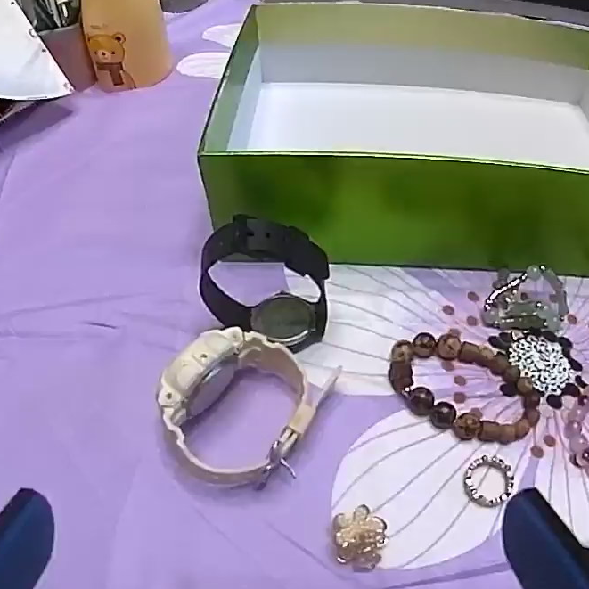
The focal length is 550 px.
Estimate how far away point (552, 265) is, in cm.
27.2
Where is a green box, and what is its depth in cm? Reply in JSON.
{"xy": [331, 105], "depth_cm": 38.5}
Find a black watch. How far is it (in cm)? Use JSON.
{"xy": [287, 319], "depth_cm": 26.6}
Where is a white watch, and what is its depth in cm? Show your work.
Location: (203, 371)
Endpoints: (162, 374), (300, 438)
Size in the image = sqrt((300 - 162)^2 + (438 - 374)^2) = 152 px
Physical size ≈ 6.1 cm
Depth = focal length * physical size / size in the image = 550 * 6.1 / 152 = 22.1 cm
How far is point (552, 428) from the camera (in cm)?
22.7
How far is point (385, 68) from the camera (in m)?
0.387
